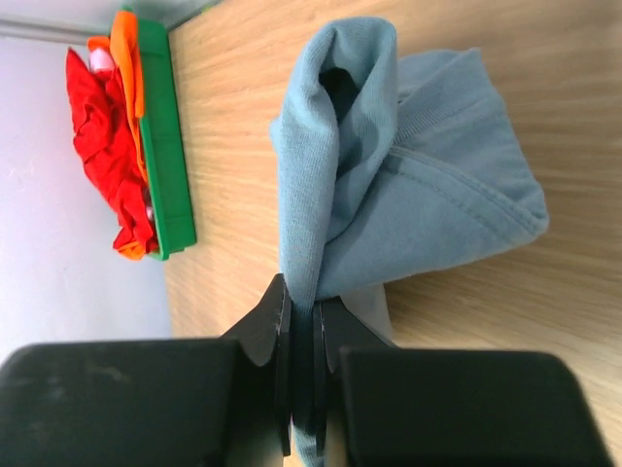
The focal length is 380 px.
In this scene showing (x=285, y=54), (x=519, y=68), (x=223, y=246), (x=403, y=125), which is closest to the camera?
(x=403, y=125)

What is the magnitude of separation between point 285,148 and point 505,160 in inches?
3.46

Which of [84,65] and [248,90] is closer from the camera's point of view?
[248,90]

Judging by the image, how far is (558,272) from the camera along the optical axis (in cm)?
20.9

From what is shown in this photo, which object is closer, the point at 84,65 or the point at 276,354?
the point at 276,354

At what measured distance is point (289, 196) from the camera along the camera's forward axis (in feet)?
0.34

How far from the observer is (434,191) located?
0.397 feet

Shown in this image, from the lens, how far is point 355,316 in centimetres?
9.6

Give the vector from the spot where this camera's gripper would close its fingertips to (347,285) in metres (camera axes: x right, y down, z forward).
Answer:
(0.013, -0.002, -0.036)

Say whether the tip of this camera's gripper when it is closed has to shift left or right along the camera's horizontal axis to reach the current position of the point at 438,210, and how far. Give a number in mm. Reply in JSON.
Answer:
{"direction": "right", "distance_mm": 43}

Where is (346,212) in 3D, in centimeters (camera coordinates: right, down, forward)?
(1.0, -0.6, 11.5)

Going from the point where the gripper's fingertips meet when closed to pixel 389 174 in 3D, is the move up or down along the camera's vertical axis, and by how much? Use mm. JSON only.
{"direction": "up", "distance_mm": 37}

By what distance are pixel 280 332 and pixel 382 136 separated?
0.06m

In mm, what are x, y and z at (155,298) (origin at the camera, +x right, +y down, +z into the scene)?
(-365, 152, 884)

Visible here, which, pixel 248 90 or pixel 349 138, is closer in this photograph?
pixel 349 138

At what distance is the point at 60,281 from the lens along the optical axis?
2.473 ft

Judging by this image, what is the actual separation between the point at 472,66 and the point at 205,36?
418 millimetres

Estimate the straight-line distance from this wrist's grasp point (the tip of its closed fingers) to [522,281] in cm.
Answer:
15.0

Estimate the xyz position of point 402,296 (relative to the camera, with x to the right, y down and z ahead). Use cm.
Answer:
(7.1, 5.0, 30.0)

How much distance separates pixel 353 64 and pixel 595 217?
162 mm

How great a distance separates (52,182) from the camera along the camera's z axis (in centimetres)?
71.3

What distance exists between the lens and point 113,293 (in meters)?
0.82

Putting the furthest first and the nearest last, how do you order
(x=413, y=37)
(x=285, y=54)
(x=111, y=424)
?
(x=285, y=54) → (x=413, y=37) → (x=111, y=424)

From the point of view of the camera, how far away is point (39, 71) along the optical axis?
0.67 metres

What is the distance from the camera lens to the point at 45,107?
68.4cm

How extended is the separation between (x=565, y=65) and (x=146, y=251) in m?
0.57

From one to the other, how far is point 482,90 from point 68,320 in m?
0.88
